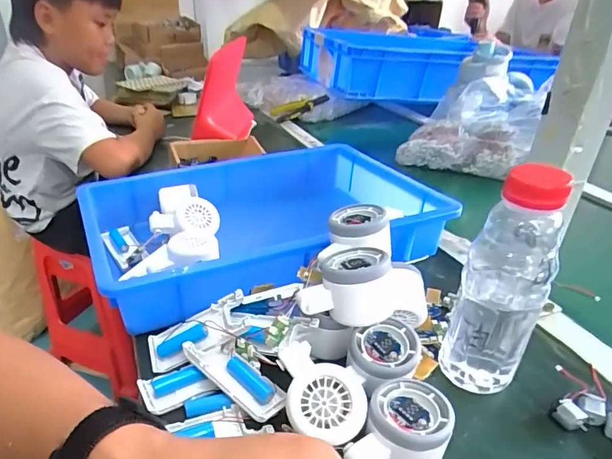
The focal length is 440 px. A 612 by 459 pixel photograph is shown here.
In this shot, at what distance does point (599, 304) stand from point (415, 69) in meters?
0.685

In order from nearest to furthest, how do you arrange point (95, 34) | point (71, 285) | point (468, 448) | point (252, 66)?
point (468, 448) → point (95, 34) → point (71, 285) → point (252, 66)

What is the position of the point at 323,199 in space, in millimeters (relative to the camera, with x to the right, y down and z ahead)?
(27, -46, 751)

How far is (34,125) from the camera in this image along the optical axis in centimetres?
78.5

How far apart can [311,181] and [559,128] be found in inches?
14.54

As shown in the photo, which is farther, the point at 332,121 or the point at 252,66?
the point at 252,66

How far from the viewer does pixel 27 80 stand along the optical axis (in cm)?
78.8

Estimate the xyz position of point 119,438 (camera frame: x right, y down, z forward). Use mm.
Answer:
(-97, 109, 213)

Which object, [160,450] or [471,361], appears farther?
[471,361]

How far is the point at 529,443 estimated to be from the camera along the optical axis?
0.364 m

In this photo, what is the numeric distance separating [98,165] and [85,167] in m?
0.025

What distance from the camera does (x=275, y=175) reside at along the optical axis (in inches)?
29.05

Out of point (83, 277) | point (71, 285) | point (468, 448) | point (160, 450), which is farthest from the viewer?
point (71, 285)

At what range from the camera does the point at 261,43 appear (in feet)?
4.970

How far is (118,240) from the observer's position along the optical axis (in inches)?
22.49

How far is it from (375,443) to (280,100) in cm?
107.0

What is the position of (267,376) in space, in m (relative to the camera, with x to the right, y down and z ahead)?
(-0.034, 0.128, 0.373)

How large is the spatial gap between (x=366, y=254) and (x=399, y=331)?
0.072 metres

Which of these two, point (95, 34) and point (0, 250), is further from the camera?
point (0, 250)

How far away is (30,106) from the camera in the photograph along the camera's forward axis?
0.784 metres

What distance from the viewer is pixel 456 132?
893 mm

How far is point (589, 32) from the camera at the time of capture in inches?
16.38

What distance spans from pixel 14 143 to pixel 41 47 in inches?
7.29
